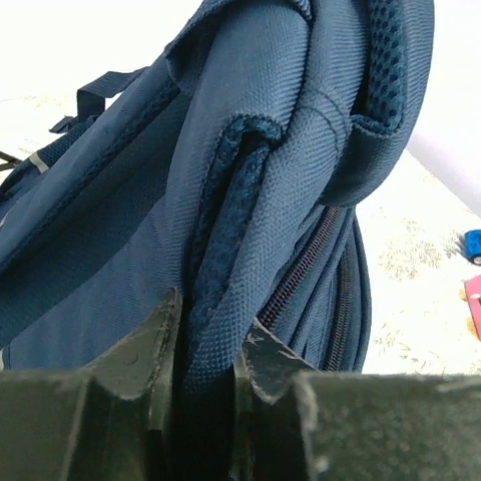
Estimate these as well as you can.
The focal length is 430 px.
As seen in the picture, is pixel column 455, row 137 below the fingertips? No.
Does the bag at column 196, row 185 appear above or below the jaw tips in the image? The bag at column 196, row 185 appears above the jaw tips in the image.
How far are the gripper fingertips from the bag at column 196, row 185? It measures 5.9 centimetres.
